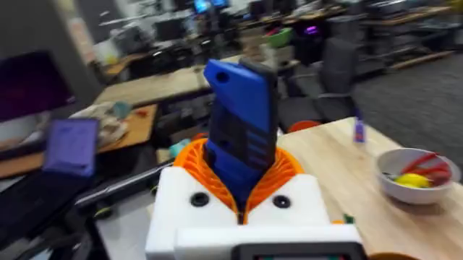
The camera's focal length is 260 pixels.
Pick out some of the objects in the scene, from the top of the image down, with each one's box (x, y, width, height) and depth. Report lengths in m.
- computer monitor: [153, 18, 32, 23], 3.450 m
- green bin: [265, 27, 27, 21], 2.009 m
- black office chair: [278, 38, 79, 93], 1.663 m
- computer monitor: [0, 51, 75, 72], 1.560 m
- laptop: [0, 118, 99, 132], 0.803 m
- white bowl: [376, 148, 85, 56], 0.642 m
- yellow toy fruit: [395, 173, 35, 15], 0.563 m

